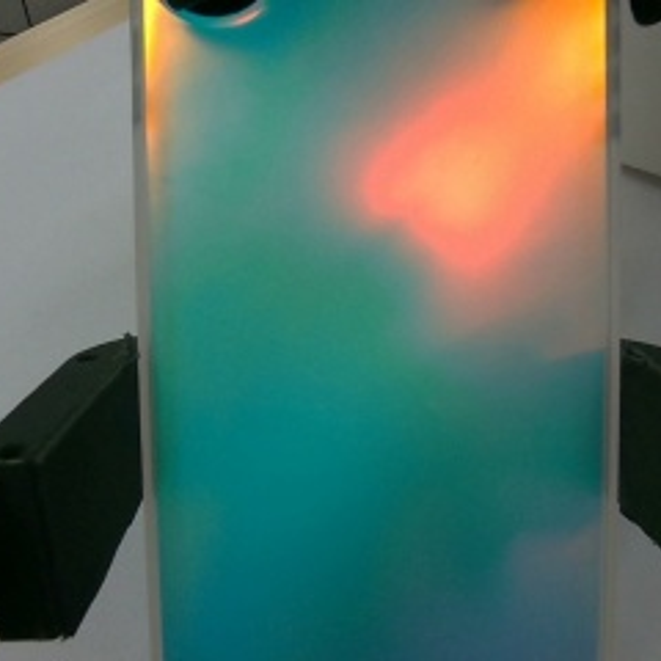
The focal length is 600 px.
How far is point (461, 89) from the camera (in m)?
0.084
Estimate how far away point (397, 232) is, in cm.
8.3
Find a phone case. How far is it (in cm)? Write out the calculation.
Location: (375, 166)
Opposite edges: (141, 330), (607, 330)
Apparent size = 607 - 141 = 466 px
Real size ≈ 6.5 cm
Depth = focal length × real size / apparent size = 600 × 6.5 / 466 = 8.4 cm
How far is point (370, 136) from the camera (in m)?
0.083
